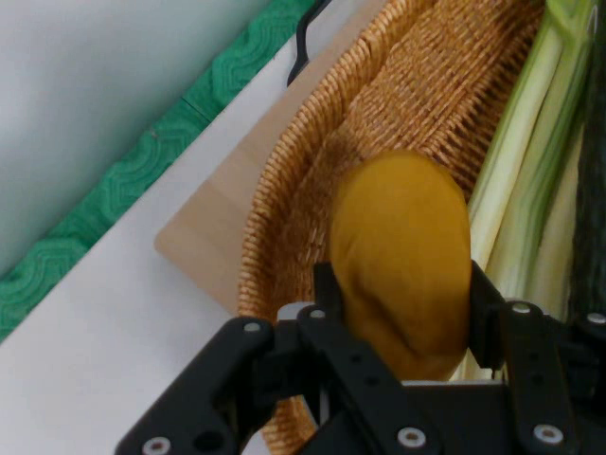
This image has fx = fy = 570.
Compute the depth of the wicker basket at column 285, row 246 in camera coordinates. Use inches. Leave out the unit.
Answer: 10.3
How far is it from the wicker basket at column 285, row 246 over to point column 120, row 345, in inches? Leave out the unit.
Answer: 4.1
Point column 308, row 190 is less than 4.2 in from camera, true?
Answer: no
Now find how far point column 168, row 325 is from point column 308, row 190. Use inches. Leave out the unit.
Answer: 4.1
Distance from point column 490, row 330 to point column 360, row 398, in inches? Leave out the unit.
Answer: 2.5
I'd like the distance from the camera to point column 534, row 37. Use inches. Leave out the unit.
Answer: 11.8
